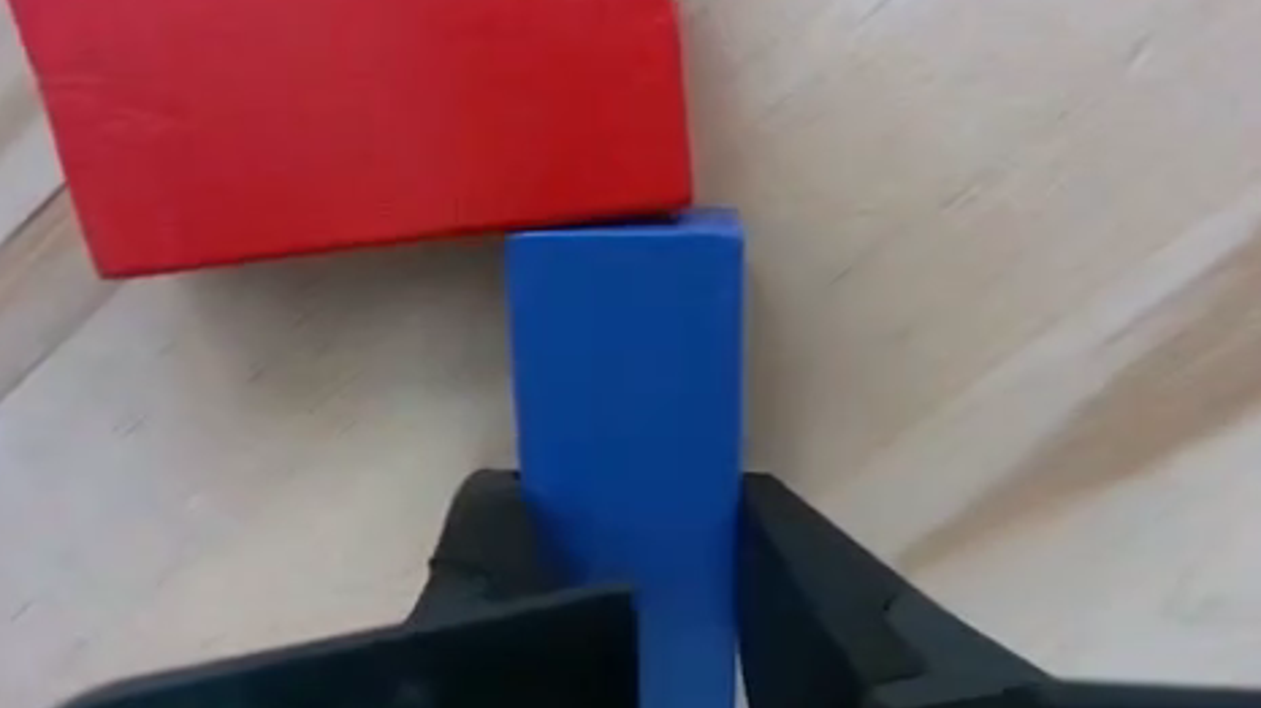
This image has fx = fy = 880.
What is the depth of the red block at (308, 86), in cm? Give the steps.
Real size ≈ 5.5 cm
Edges: (50, 117), (675, 43)
Size in pixels = √((675 - 50)² + (117 - 43)²) = 629 px
Distance = focal length · real size / size in pixels = 880 · 5.5 / 629 = 7.7 cm
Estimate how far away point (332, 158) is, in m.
0.08
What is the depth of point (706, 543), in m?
0.09
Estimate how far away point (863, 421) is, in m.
0.10
